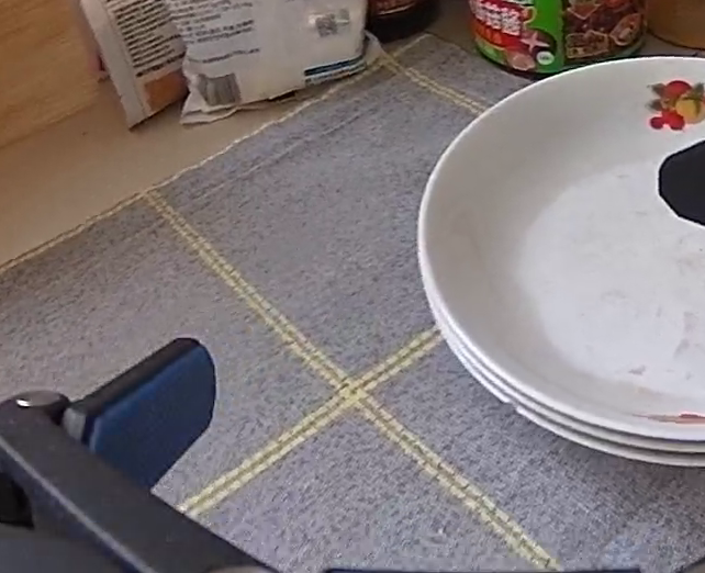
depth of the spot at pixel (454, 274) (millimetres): 265
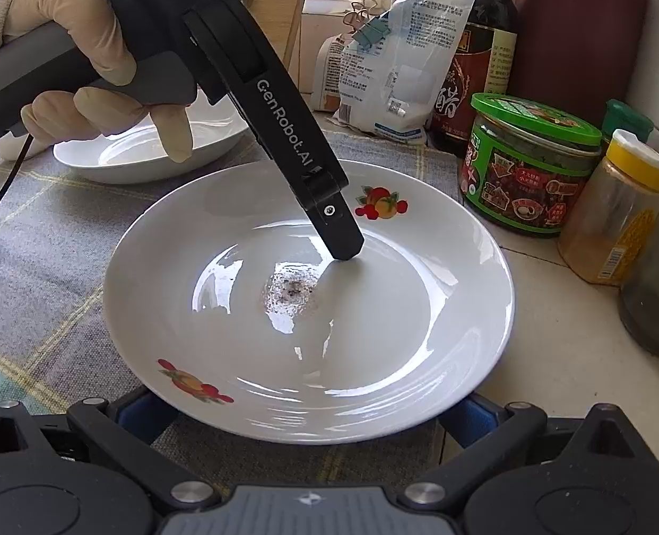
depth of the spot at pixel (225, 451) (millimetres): 131
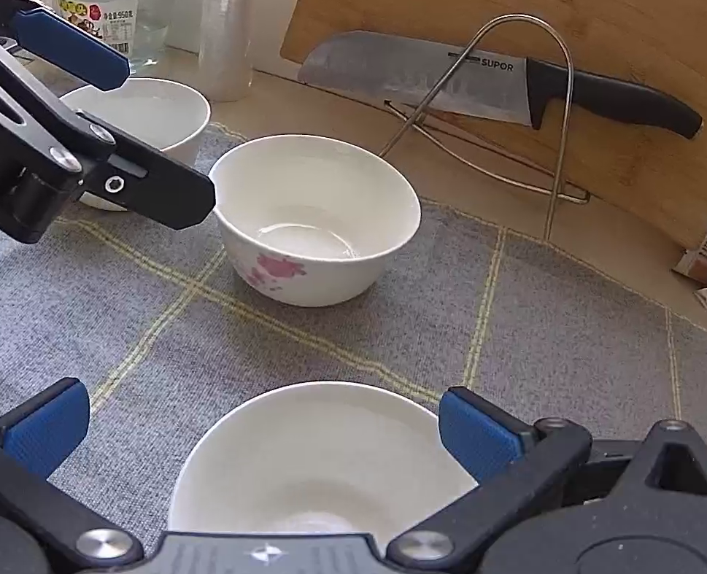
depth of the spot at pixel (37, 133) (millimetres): 88
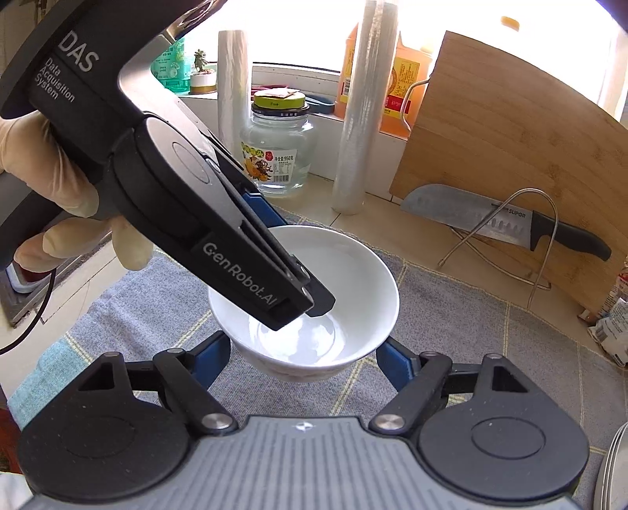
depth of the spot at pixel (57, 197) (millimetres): 72
